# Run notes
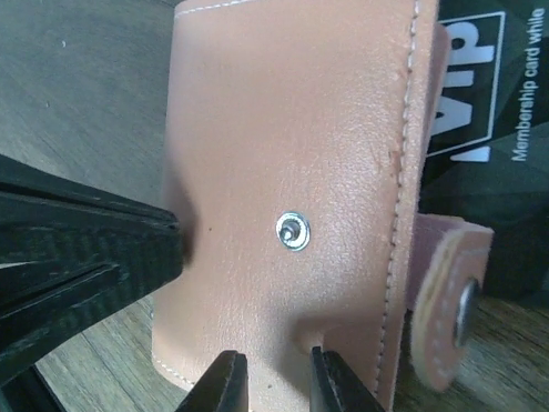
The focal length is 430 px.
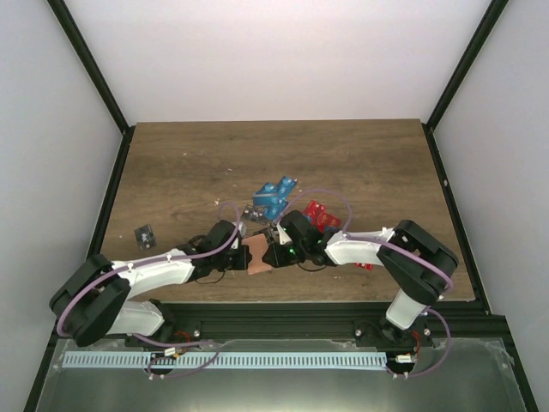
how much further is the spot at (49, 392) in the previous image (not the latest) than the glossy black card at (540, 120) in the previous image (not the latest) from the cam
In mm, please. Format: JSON {"result_mm": 148}
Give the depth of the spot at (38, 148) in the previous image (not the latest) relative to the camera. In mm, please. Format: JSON {"result_mm": 206}
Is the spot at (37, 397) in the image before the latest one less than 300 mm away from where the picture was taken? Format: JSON {"result": true}
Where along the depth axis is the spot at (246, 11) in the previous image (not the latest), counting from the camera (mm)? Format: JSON {"result_mm": 98}
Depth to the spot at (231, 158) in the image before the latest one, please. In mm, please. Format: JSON {"result_mm": 104}
